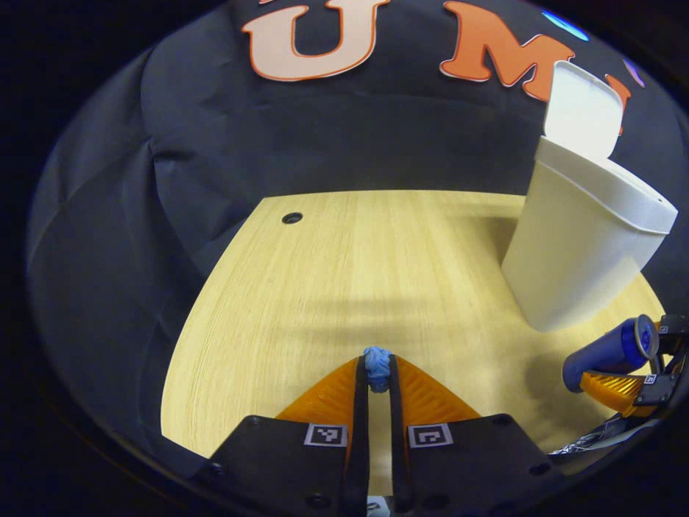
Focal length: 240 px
Question: What is the distance between the camera and the point at x=183, y=270 in inches?
Answer: Its depth is about 23.4 inches.

Question: How far is the point at x=405, y=88 from me, looking through this camera in inches?
Answer: About 13.6 inches from the camera.

Question: please estimate depth for the point at x=273, y=423
Measure in inches.
Answer: Estimated at 2.3 inches.

